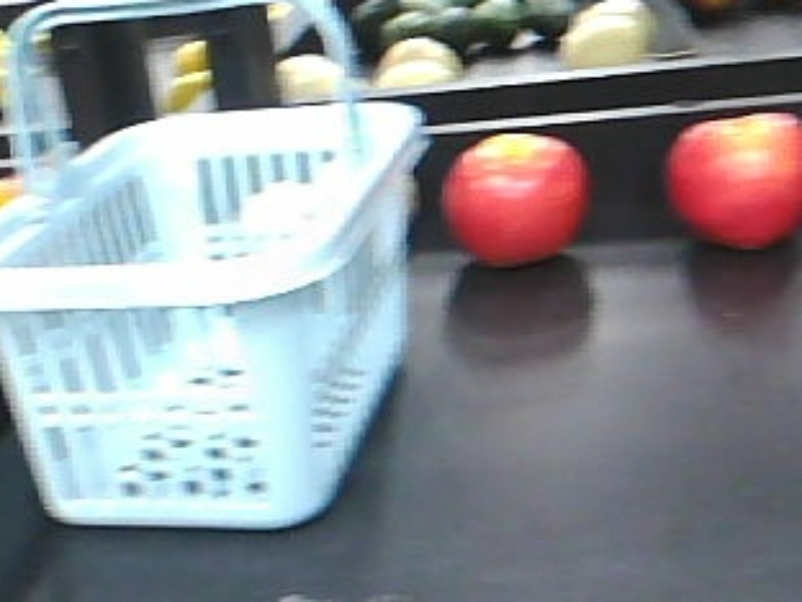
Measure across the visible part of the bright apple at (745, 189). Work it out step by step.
Actual size ~ 9.0 cm
Opposite edges: (745, 117), (745, 248)
Apparent size = 248 - 117 = 131 px
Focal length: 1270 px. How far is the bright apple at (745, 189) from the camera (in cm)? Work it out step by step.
Distance from the camera = focal length * actual size / apparent size = 1270 * 9.0 / 131 = 87.3 cm
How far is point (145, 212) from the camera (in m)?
0.813
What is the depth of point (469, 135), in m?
1.005
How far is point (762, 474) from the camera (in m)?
0.629
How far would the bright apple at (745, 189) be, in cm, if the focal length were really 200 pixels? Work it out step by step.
Distance from the camera = focal length * actual size / apparent size = 200 * 9.0 / 131 = 13.7 cm
